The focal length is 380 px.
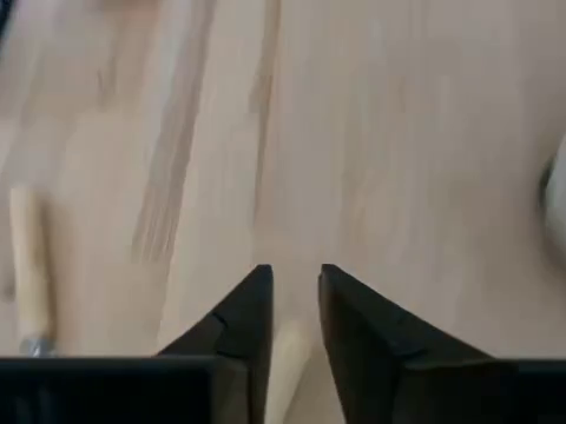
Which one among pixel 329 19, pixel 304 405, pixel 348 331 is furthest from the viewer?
pixel 329 19

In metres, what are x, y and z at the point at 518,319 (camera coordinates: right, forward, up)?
(0.106, 0.179, -0.049)

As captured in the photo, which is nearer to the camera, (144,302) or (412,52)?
(144,302)

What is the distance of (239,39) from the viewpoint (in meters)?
0.259

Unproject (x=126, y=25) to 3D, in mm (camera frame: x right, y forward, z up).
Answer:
(-119, 282, 142)

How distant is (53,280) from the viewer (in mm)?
220

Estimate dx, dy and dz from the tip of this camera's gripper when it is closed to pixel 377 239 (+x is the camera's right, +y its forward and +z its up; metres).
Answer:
(0.045, 0.091, 0.005)

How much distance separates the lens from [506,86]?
0.714 ft

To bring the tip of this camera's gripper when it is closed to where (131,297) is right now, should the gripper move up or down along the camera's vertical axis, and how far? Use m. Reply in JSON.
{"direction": "down", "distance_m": 0.029}

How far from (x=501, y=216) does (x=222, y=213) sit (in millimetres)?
144

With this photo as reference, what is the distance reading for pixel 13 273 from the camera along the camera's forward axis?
0.225 meters

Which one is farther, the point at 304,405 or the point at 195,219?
the point at 195,219

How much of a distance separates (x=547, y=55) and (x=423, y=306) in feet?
0.513

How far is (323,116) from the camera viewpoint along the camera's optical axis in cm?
22.9

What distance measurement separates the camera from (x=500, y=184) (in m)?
0.200

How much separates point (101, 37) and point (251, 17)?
117mm

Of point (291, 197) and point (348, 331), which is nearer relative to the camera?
point (348, 331)

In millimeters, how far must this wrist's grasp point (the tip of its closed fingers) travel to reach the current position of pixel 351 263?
95

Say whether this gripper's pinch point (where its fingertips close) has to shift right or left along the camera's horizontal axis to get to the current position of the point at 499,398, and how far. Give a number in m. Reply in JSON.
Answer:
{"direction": "right", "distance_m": 0.018}

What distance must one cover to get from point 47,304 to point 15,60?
0.206 metres

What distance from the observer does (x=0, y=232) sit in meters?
0.237

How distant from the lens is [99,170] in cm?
24.2

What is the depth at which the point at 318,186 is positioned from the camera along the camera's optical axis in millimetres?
215

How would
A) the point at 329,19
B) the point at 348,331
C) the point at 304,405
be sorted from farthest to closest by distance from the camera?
the point at 329,19 > the point at 304,405 > the point at 348,331

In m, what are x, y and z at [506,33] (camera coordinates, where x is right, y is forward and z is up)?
(0.128, 0.228, 0.103)

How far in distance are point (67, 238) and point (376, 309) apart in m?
0.215

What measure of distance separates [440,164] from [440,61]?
66 mm
